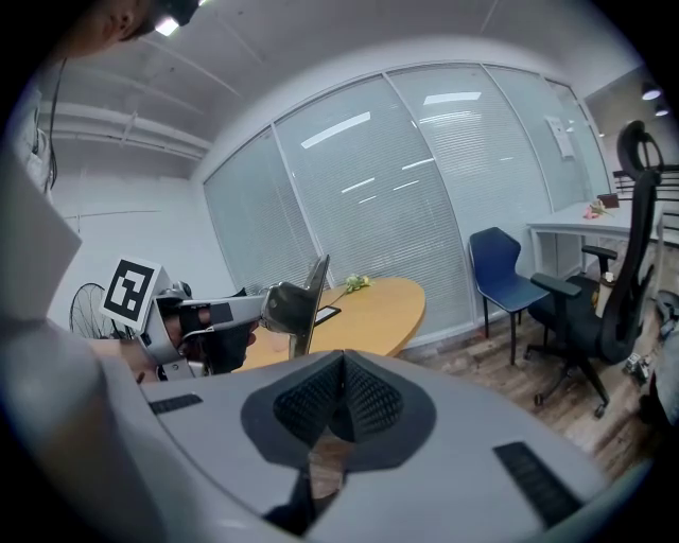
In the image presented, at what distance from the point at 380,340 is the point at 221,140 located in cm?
237.4

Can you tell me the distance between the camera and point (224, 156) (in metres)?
1.282

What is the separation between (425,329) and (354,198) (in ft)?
3.989

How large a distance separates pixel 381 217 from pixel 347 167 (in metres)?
0.472

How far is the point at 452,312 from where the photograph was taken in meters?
1.154

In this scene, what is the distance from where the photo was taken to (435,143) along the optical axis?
905 mm

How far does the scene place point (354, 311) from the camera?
70.4cm

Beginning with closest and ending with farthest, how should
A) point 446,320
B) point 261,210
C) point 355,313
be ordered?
point 355,313, point 446,320, point 261,210

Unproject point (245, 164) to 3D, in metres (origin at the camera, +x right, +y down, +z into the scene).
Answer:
(-0.946, -1.037, 1.269)

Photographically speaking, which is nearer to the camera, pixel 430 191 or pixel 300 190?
pixel 430 191

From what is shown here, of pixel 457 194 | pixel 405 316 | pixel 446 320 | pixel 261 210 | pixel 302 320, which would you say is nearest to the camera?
pixel 302 320

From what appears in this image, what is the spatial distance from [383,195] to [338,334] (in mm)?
997

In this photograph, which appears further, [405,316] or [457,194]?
[457,194]

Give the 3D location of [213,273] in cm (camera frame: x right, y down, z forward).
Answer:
(-134.0, 3.0, 141.8)

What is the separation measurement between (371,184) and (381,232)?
37.1 cm

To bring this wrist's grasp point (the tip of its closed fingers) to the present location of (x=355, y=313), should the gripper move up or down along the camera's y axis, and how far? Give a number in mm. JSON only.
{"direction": "down", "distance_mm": 134}

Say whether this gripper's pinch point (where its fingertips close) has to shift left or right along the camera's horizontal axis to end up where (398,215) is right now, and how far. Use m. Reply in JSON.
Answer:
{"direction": "right", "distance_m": 0.419}

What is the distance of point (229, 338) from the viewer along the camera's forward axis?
15.7 cm

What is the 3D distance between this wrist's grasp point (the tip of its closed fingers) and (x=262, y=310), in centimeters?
9.9

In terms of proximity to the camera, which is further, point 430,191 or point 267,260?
point 267,260

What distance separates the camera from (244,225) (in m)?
1.403

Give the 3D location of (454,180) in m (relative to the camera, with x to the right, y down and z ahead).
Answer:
(0.822, -0.653, 0.939)

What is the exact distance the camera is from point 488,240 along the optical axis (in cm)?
91.2

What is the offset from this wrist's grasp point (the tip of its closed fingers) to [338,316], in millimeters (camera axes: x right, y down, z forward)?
(-6, 157, 601)

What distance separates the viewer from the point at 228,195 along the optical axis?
1.377 metres

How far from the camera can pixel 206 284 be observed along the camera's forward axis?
132.9 centimetres

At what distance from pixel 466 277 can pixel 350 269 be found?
3.044 feet
